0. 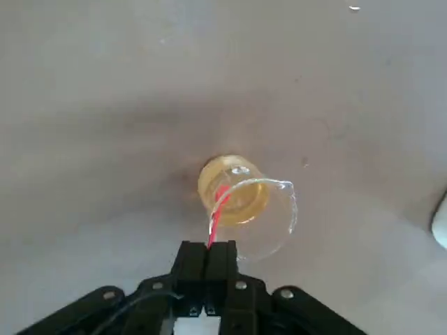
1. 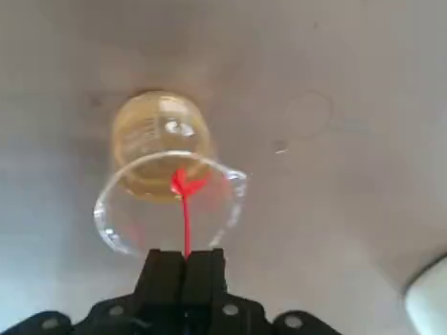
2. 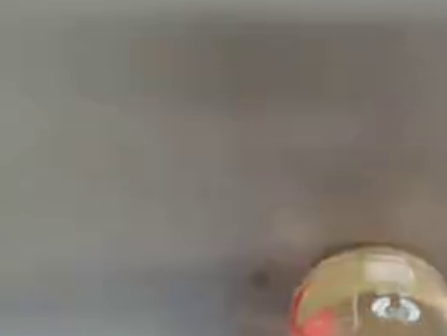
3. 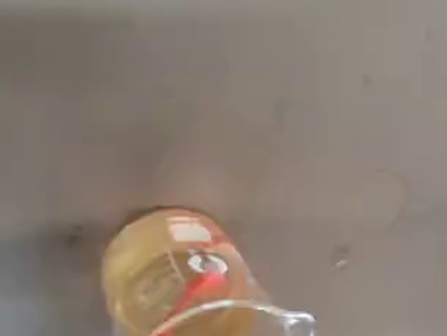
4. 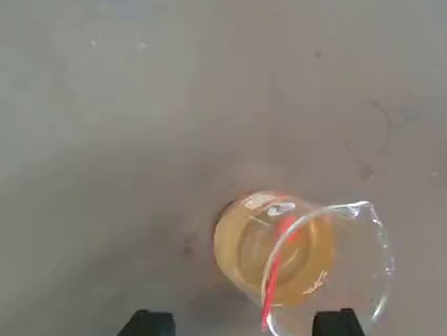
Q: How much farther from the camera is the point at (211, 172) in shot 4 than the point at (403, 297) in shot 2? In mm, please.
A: 53 mm
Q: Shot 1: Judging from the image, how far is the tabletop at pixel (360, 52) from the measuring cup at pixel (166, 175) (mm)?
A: 170 mm
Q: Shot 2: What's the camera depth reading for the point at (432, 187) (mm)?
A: 256 mm
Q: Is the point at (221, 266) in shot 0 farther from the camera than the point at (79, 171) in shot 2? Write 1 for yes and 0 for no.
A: 0
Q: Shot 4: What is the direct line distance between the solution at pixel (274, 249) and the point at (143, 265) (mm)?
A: 107 mm
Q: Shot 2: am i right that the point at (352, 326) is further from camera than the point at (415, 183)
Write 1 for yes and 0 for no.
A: 0
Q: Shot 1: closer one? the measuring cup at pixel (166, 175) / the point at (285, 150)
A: the measuring cup at pixel (166, 175)
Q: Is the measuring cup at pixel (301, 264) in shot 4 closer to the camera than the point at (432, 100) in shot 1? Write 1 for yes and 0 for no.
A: 1
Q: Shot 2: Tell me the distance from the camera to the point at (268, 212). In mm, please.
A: 267 mm
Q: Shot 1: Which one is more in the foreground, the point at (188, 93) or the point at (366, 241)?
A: the point at (188, 93)
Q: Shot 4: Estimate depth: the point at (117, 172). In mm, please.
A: 256 mm
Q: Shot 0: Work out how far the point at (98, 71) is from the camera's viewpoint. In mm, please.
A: 242 mm
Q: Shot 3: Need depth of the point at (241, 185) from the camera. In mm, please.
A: 290 mm
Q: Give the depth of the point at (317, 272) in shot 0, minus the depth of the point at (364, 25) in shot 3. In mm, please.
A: 131 mm
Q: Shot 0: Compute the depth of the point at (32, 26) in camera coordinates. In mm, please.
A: 219 mm
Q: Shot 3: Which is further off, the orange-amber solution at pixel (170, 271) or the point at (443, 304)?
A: the point at (443, 304)
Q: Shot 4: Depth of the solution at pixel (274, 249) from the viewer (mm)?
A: 193 mm
